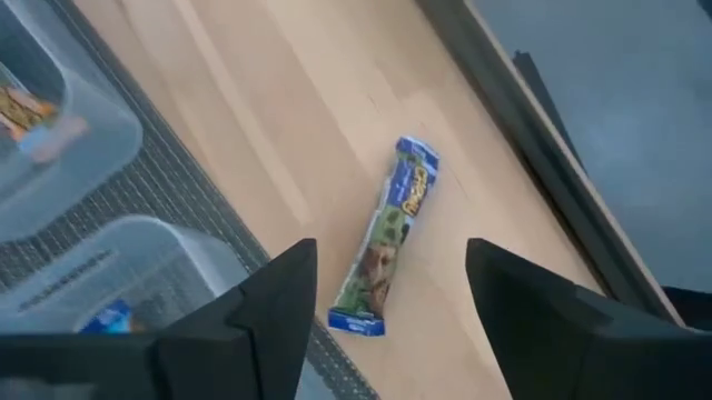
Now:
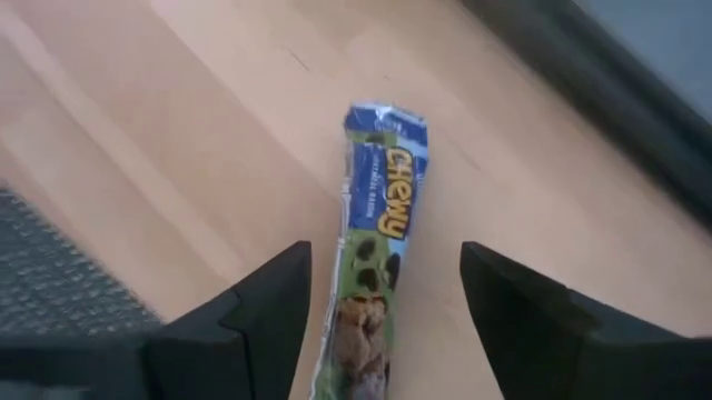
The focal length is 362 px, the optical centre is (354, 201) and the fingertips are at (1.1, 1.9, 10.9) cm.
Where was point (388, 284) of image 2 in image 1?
[400, 239]
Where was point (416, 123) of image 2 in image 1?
[434, 156]
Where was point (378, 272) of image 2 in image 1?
[397, 231]
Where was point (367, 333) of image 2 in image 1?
[383, 264]
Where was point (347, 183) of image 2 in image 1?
[389, 179]
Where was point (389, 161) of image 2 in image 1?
[416, 173]
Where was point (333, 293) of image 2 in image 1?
[368, 238]
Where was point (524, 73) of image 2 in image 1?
[503, 145]
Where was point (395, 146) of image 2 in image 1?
[420, 165]
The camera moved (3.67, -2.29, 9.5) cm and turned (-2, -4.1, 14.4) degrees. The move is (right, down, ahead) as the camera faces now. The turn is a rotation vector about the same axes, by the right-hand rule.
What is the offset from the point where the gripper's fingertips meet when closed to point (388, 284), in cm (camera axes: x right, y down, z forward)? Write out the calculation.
Same point in image 1: (400, 239)
Lens distortion: small
Corrected for the turn = (400, 239) rotated by (2, 4.1, -14.4) degrees = (433, 211)
Parallax in y = 211 - 284 = -73 px
Pixels from centre = 211 - 201 = 10 px
Depth = (focal length * move down - pixels from centre * move ahead) / parallax = (362 * (-2.29) - 10 * 9.5) / (-73) = (-828.98 - 95) / (-73) = -923.98 / (-73) = 12.7 cm
Right of the camera = (x - centre x) * depth / focal length = (388 - 354) * 12.7 / 362 = 1.2 cm
Down from the camera = (y - centre y) * depth / focal length = (284 - 201) * 12.7 / 362 = 2.9 cm
From the fingertips = (right, down, depth) - fingertips = (1.2, 2.9, 12.7) - (1.1, 1.9, 10.9) = (0.1, 1.0, 1.8) cm
Is that point where the fingertips would close? maybe
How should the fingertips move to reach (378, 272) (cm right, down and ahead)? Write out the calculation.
Same point in image 1: (397, 231)
Lens distortion: small
Corrected for the turn = (397, 231) rotated by (2, 4.1, -14.4) degrees = (428, 204)
Parallax in y = 204 - 272 = -68 px
Pixels from centre = 204 - 201 = 3 px
Depth = (focal length * move down - pixels from centre * move ahead) / parallax = (362 * (-2.29) - 3 * 9.5) / (-68) = (-828.98 - 28.5) / (-68) = -857.48 / (-68) = 12.6 cm
Right of the camera = (x - centre x) * depth / focal length = (378 - 354) * 12.6 / 362 = 0.8 cm
Down from the camera = (y - centre y) * depth / focal length = (272 - 201) * 12.6 / 362 = 2.5 cm
From the fingertips = (right, down, depth) - fingertips = (0.8, 2.5, 12.6) - (1.1, 1.9, 10.9) = (-0.3, 0.6, 1.7) cm
Is that point where the fingertips would close? maybe
